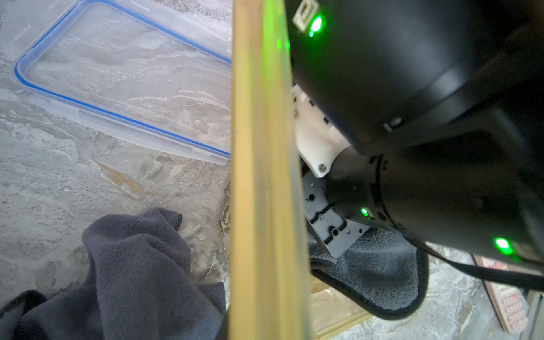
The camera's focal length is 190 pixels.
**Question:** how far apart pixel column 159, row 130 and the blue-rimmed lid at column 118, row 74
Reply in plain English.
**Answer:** Just about 79mm.

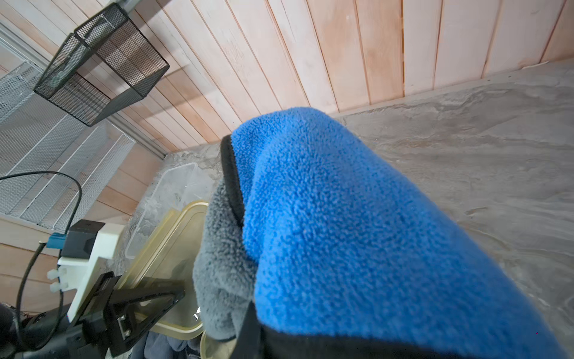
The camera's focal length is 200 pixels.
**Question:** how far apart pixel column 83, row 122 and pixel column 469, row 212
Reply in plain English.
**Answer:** Just about 903mm.

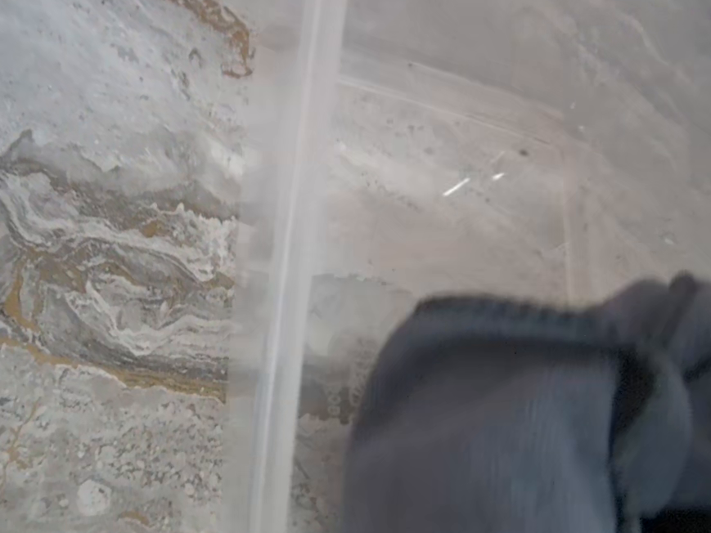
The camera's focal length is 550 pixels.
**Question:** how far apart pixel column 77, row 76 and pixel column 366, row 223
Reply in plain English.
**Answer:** Just about 110mm.

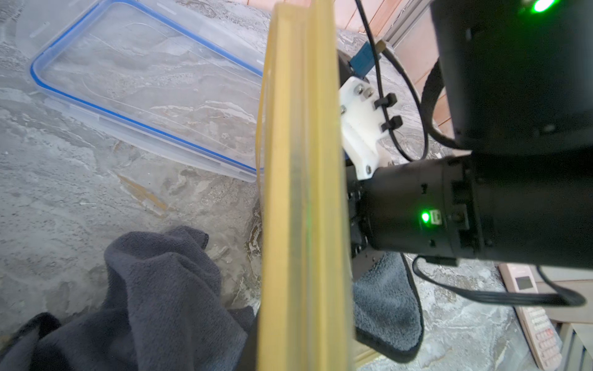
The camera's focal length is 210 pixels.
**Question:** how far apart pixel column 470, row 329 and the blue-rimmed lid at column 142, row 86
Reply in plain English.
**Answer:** Just about 504mm.

